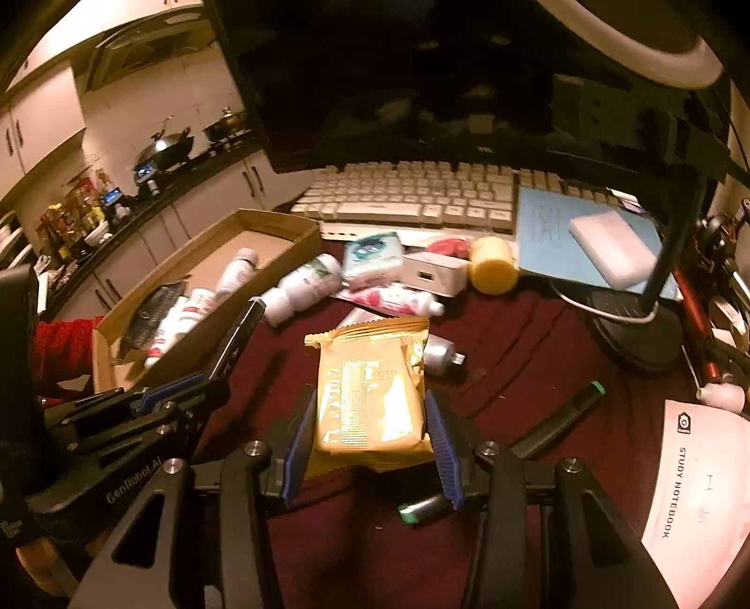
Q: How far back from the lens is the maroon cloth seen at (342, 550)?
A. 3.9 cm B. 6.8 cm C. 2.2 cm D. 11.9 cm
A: D
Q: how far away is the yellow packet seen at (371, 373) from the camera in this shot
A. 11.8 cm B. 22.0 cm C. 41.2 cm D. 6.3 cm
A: A
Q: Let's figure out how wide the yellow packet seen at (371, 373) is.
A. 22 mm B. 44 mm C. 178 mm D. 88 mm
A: B
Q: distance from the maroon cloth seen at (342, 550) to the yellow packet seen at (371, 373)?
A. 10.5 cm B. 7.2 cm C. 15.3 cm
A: A
